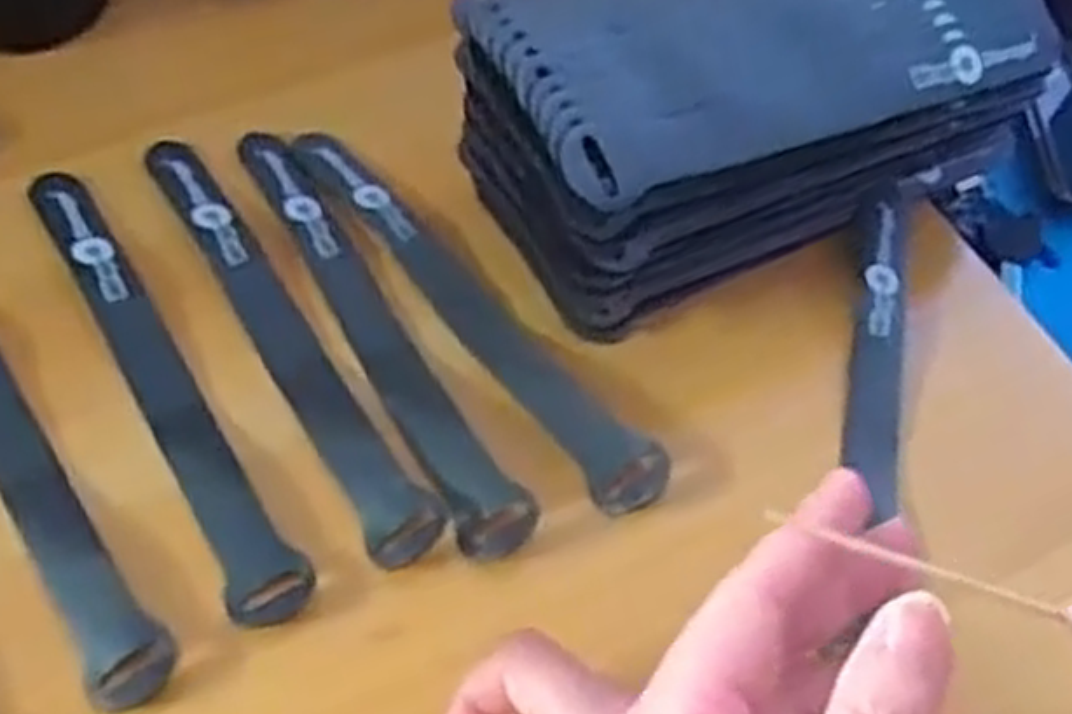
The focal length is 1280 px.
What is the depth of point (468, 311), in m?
0.462
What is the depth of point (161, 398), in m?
0.435
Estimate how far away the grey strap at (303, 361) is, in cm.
45.1
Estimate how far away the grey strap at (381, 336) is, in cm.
45.6
